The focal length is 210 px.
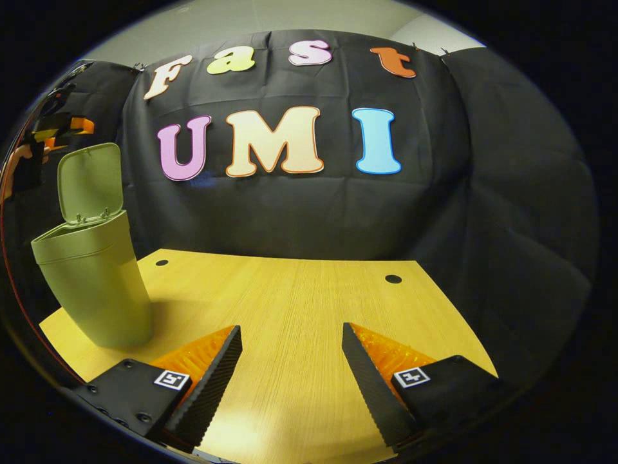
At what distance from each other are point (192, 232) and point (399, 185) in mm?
839

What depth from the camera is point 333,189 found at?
718 millimetres

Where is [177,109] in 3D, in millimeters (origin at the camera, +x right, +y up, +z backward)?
(-549, 642, -649)

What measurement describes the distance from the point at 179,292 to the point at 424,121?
42.38 inches

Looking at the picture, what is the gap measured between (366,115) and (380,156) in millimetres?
181

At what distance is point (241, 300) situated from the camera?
1.619 ft

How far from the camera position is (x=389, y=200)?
0.716 meters

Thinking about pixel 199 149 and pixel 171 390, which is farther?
pixel 199 149

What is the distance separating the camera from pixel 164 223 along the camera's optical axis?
793 mm

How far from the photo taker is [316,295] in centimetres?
54.0

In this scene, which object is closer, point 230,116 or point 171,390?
point 171,390

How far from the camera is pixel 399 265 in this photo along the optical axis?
2.428 ft

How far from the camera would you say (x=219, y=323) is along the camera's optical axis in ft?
1.292

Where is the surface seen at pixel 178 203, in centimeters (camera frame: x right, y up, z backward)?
(-53.9, 15.2, -76.3)

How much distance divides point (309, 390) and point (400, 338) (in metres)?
0.227

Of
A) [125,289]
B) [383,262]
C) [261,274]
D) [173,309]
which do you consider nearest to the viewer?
[125,289]

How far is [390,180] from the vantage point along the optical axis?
0.696 m

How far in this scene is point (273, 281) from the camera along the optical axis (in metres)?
0.599

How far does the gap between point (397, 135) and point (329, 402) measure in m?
0.863

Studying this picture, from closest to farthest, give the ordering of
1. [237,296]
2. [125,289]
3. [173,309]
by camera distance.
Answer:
[125,289]
[173,309]
[237,296]

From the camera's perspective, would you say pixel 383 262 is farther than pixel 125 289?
Yes

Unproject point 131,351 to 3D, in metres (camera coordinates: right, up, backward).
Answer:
(-0.353, -0.264, -0.239)

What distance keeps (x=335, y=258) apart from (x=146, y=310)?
2.142ft
